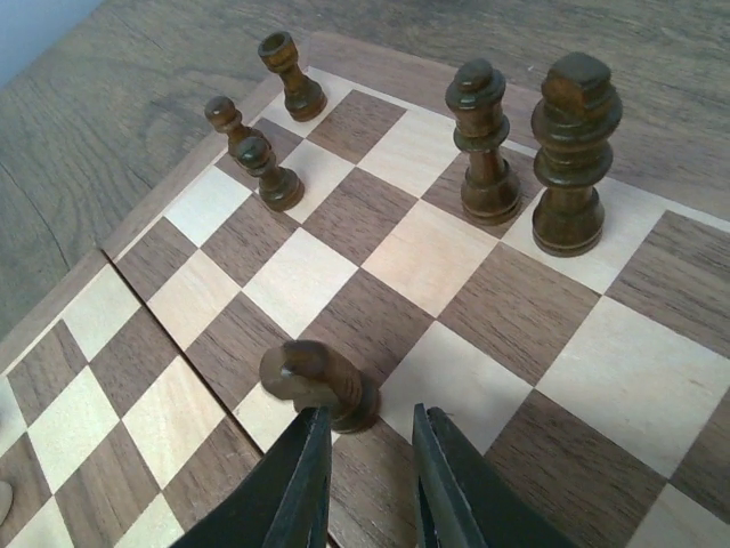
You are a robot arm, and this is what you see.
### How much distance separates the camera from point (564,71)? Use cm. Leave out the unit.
7.9

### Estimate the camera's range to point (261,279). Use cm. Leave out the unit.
15.1

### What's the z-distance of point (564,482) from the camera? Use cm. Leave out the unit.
9.5

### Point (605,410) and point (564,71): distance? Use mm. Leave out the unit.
72

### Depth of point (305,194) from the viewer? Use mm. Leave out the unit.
163

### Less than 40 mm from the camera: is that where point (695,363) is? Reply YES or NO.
NO

